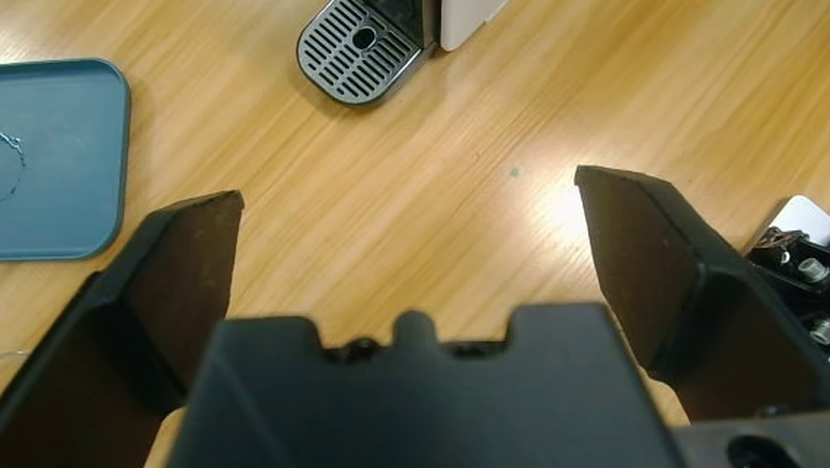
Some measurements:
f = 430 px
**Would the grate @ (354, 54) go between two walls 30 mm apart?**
No

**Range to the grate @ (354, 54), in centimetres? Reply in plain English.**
The camera sees the grate @ (354, 54) at a depth of 34.0 cm.

